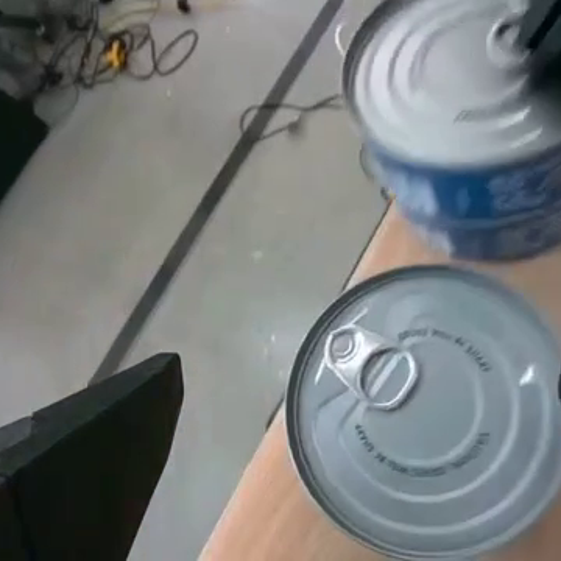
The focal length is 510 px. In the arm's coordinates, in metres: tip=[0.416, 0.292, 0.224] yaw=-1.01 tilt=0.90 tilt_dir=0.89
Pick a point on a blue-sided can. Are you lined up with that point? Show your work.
Blue-sided can: at (496, 148)
Spot straight below the gripper: (418, 412)
Error right in the image ≈ 0.034 m
Error up in the image ≈ 0.062 m
Image right, in the arm's axes = (cos(yaw), sin(yaw)) = (cos(-1.01), sin(-1.01)) = (0.532, -0.847)
Image up, in the arm's axes = (-sin(yaw), cos(yaw)) = (0.847, 0.532)
Move = error right · image right + error up · image up = 0.034 · (0.532, -0.847) + 0.062 · (0.847, 0.532) = (0.071, 0.004) m
Goal = tip + move = (0.416, 0.292) + (0.071, 0.004) = (0.487, 0.296) m
Length of the move = √(0.071² + 0.004²) = 0.071 m
Lined up (within 0.02 m)? 0.071 ≥ 0.02, so no
